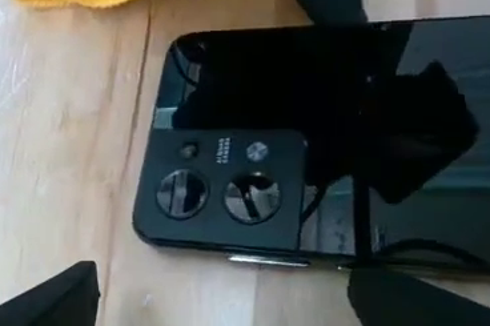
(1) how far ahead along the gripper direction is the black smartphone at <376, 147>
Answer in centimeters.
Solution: ~1.8 cm
